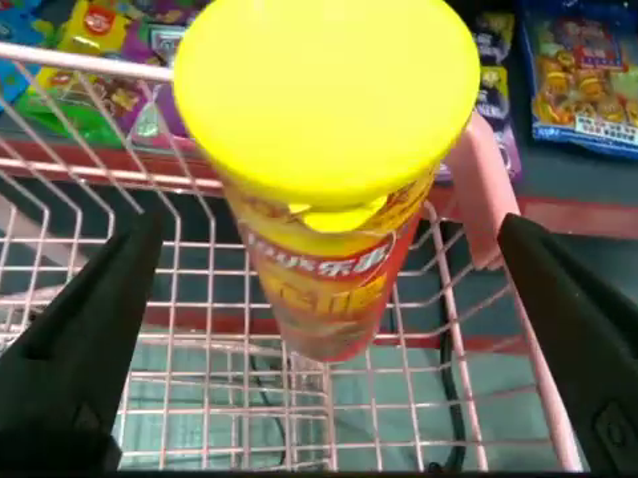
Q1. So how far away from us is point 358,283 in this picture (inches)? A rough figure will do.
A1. 6 in

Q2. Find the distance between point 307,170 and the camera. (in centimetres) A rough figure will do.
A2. 9 cm

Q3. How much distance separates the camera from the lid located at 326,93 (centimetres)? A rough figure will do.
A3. 10 cm

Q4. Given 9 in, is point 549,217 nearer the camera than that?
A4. Nope

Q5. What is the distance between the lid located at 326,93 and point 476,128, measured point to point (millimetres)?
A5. 139 mm

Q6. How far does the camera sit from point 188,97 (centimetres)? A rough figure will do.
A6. 10 cm

